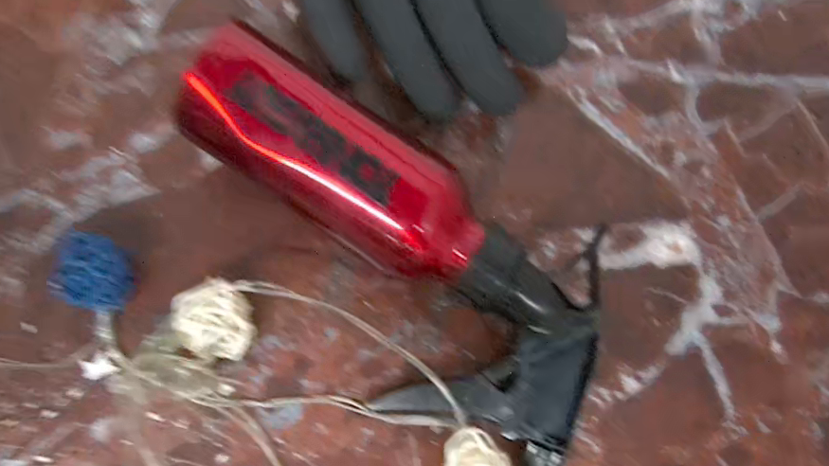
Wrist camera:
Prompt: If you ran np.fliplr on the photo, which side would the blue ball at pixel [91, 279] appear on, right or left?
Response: Right.

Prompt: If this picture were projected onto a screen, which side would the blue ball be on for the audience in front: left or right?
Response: Left.

